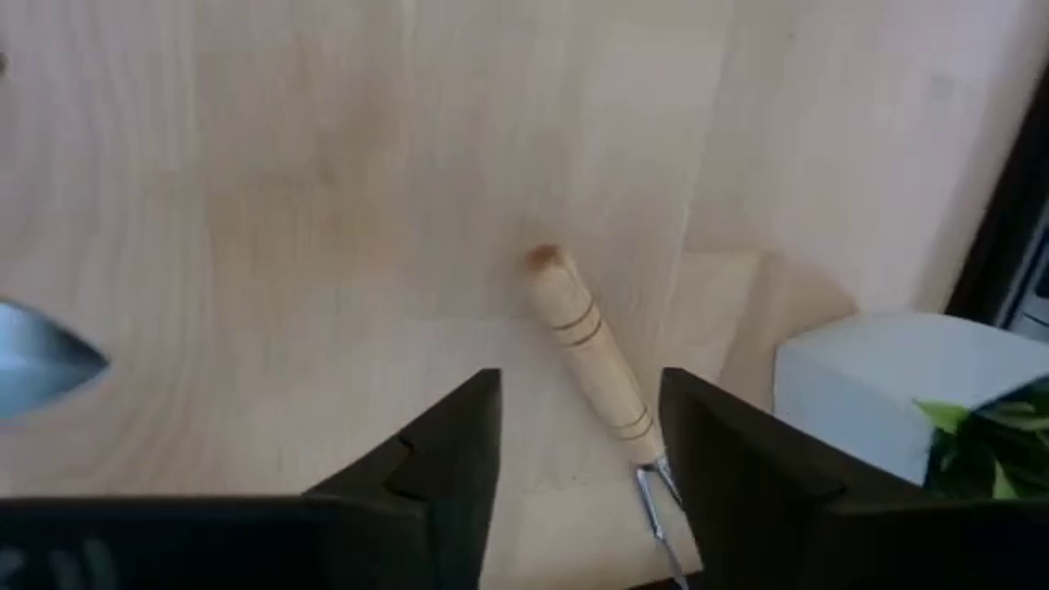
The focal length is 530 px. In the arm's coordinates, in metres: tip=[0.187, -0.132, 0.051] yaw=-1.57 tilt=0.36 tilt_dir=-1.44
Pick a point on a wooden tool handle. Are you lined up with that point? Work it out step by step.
Wooden tool handle: at (577, 335)
Where the gripper would land: (494, 304)
Gap right in the image ≈ 0.029 m
Gap up in the image ≈ -0.014 m
Image right, in the arm's axes = (cos(yaw), sin(yaw)) = (cos(-1.57), sin(-1.57)) = (0.001, -1.000)
Image up, in the arm's axes = (-sin(yaw), cos(yaw)) = (1.000, 0.001)
Move = gap right × image right + gap up × image up = 0.029 × (0.001, -1.000) + (-0.014) × (1.000, 0.001) = (-0.014, -0.029) m
New position = tip + move = (0.187, -0.132) + (-0.014, -0.029) = (0.173, -0.161) m
Distance to move = √((-0.014)² + (-0.029)²) = 0.032 m
Lined up (within 0.02 m)? 0.032 ≥ 0.02, so no
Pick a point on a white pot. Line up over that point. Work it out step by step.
White pot: at (885, 394)
Where the gripper would land: (494, 304)
Gap right in the image ≈ 0.110 m
Gap up in the image ≈ -0.026 m
Image right, in the arm's axes = (cos(yaw), sin(yaw)) = (cos(-1.57), sin(-1.57)) = (0.001, -1.000)
Image up, in the arm's axes = (-sin(yaw), cos(yaw)) = (1.000, 0.001)
Move = gap right × image right + gap up × image up = 0.110 × (0.001, -1.000) + (-0.026) × (1.000, 0.001) = (-0.026, -0.110) m
New position = tip + move = (0.187, -0.132) + (-0.026, -0.110) = (0.161, -0.242) m
Distance to move = √((-0.026)² + (-0.110)²) = 0.113 m
Lined up before moving (within 0.02 m)? 0.113 ≥ 0.02, so no
